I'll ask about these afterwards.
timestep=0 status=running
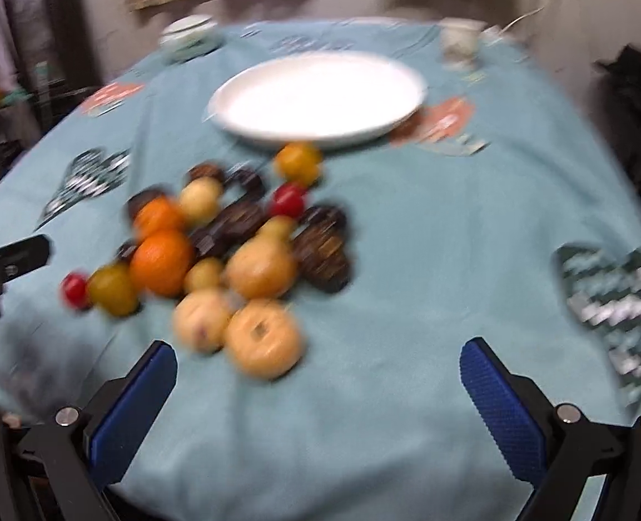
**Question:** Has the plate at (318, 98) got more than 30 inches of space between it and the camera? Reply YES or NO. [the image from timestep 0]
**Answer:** NO.

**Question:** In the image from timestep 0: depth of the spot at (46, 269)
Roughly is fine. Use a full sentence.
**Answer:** The spot at (46, 269) sits 10 inches from the camera.

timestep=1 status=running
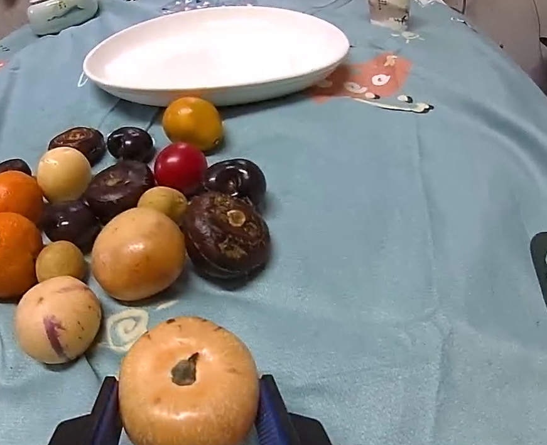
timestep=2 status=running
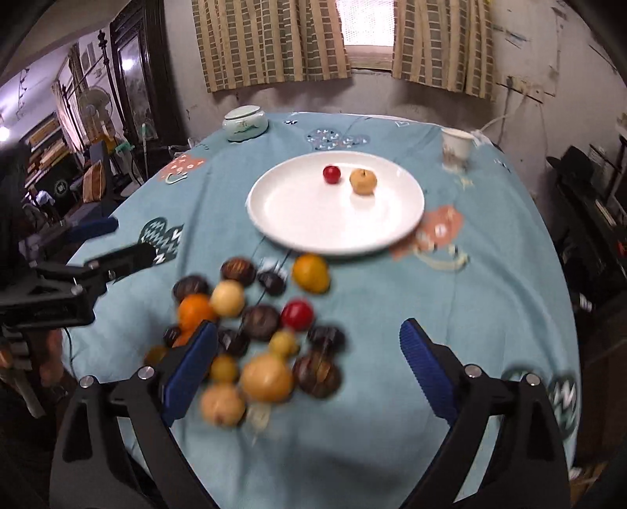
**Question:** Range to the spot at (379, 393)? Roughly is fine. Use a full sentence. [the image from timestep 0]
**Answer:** The camera sees the spot at (379, 393) at a depth of 7 inches.

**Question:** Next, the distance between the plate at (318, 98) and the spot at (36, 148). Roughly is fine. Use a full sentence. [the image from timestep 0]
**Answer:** The 3D distance between the plate at (318, 98) and the spot at (36, 148) comes to 20 inches.

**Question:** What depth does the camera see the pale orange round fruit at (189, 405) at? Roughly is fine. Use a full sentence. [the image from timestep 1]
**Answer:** From the lens, the pale orange round fruit at (189, 405) is about 4 inches away.

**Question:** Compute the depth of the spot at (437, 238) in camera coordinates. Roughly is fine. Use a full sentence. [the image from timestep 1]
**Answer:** From the lens, the spot at (437, 238) is about 8 inches away.

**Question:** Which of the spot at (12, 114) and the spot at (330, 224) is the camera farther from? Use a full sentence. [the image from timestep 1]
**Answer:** Measured from the camera, the farther of the spot at (12, 114) and the spot at (330, 224) is the spot at (12, 114).

